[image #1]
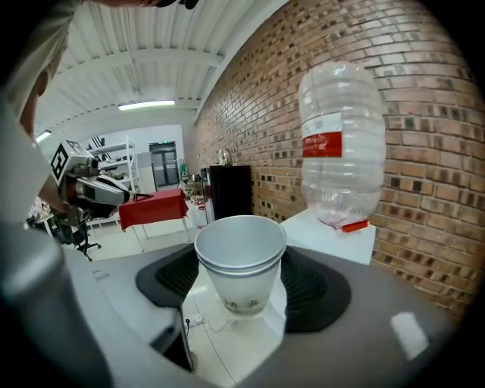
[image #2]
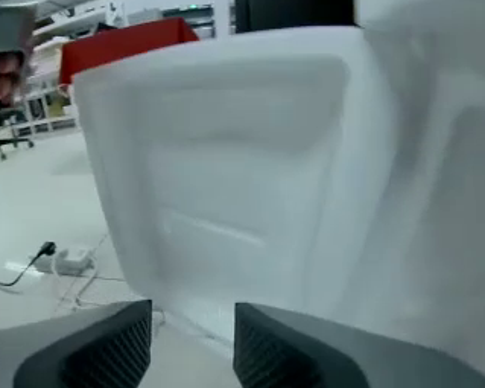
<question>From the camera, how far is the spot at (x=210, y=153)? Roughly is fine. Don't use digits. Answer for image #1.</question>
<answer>Two hundred nine centimetres</answer>
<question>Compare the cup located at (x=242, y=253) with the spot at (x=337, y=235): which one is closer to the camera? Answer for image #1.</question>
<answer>The cup located at (x=242, y=253)</answer>
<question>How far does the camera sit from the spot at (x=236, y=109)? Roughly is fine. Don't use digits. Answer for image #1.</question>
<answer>One hundred eleven centimetres</answer>
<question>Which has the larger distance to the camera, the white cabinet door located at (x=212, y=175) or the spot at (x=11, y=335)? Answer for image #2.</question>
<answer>The white cabinet door located at (x=212, y=175)</answer>
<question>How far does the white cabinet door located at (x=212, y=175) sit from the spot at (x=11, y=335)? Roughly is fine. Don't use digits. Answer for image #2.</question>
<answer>Eighteen centimetres</answer>
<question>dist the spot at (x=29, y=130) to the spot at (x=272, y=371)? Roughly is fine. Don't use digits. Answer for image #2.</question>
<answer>Three hundred sixty-eight centimetres</answer>
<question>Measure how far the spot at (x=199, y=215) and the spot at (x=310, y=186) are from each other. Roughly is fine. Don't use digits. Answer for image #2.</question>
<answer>Twelve centimetres</answer>
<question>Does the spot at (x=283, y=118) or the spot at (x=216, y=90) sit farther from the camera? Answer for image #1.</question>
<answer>The spot at (x=216, y=90)</answer>
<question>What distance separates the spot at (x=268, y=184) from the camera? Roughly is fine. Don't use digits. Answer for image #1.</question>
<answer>Ninety-four centimetres</answer>
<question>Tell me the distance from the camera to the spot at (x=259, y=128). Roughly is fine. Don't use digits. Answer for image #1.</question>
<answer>Eighty-nine centimetres</answer>
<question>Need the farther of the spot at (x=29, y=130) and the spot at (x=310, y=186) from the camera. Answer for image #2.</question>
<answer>The spot at (x=29, y=130)</answer>
